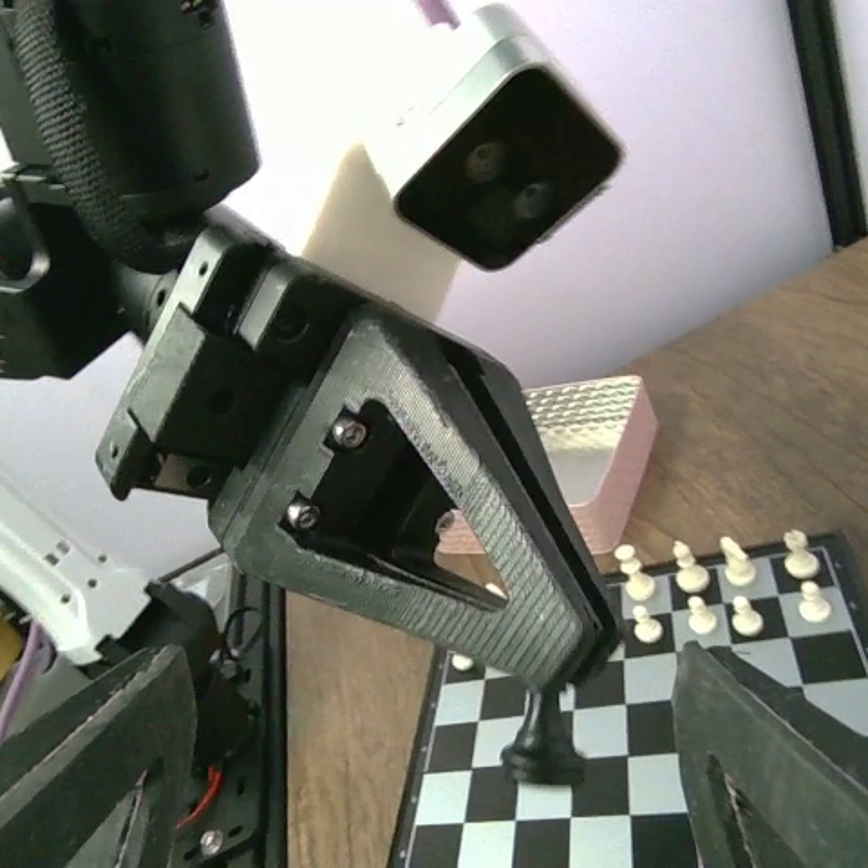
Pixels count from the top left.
What's the distance to the board at column 463, row 818 from the camera position? Answer in m. Roughly is fine.
Answer: Roughly 0.40 metres.
What's the distance to the black pawn at column 539, row 758 from the camera position? Answer in m. Roughly is fine.
Answer: Roughly 0.12 metres.
In the wrist camera image, what side-to-side and up-down translation aligns the tool tip with the black pawn at column 539, row 758? Answer in m. Roughly is fine.
Answer: Right by 0.02 metres / down by 0.03 metres.
Lateral offset direction of the board at column 463, row 818 relative to the TCP: left or right?
Answer: Right.
